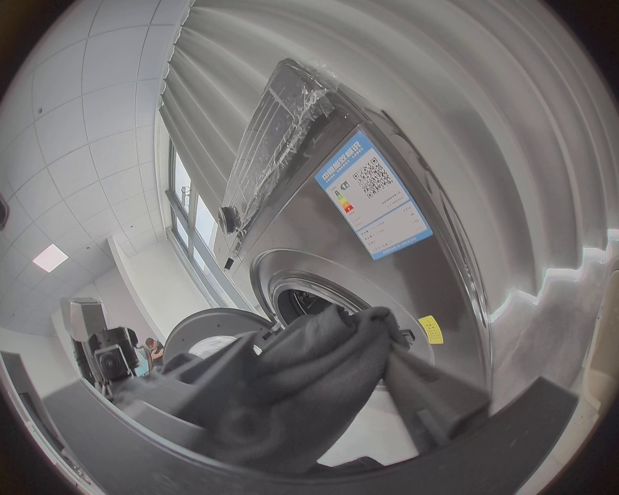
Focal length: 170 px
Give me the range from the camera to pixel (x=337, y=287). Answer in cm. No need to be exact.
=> 25
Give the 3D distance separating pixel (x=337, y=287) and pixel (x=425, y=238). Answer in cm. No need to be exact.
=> 15
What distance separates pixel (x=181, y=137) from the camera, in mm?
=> 1021
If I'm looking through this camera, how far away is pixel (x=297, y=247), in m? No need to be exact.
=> 0.24
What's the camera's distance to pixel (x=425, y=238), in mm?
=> 130
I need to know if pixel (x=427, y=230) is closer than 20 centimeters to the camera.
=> Yes.
